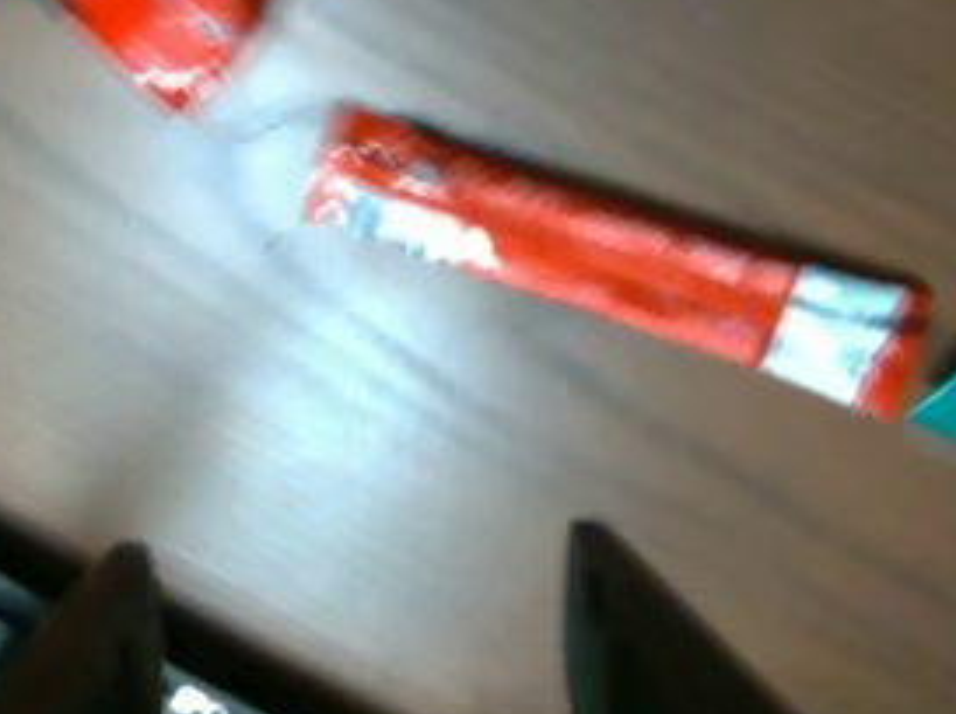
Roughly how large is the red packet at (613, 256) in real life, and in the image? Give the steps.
Physical size ≈ 16.1 cm
Endpoints: (317, 157), (918, 358)
Apparent size = √((918 − 317)² + (358 − 157)²) = 634 px
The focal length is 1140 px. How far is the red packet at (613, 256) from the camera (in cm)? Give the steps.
Distance from the camera = focal length × physical size / apparent size = 1140 × 16.1 / 634 = 28.9 cm
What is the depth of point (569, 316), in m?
0.30
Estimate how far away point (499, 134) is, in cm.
29.1
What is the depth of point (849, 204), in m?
0.28
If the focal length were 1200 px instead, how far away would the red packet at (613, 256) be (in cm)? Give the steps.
Distance from the camera = focal length × physical size / apparent size = 1200 × 16.1 / 634 = 30.5 cm
